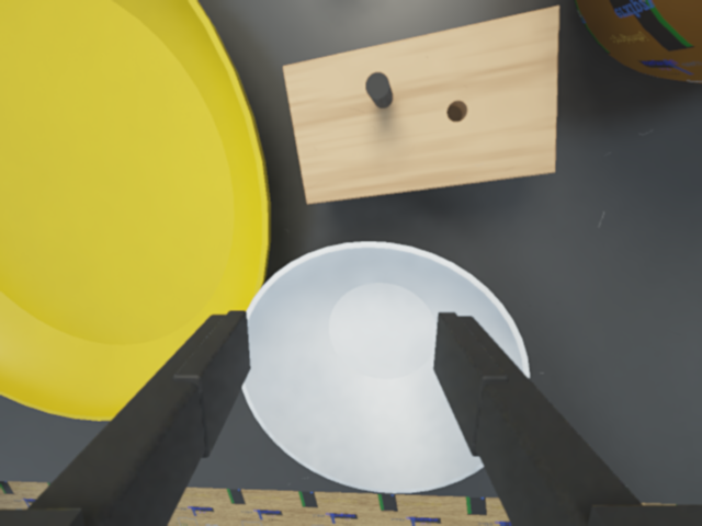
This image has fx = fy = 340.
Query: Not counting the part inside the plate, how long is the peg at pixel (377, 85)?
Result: 2.3 cm
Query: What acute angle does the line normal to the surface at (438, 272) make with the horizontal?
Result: 33°
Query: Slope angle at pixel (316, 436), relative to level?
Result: 60°
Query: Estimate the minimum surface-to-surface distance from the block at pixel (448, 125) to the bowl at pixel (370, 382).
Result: 1.9 cm
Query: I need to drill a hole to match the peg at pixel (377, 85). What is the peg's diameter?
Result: 0.8 cm
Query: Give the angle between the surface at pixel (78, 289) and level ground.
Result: 0°
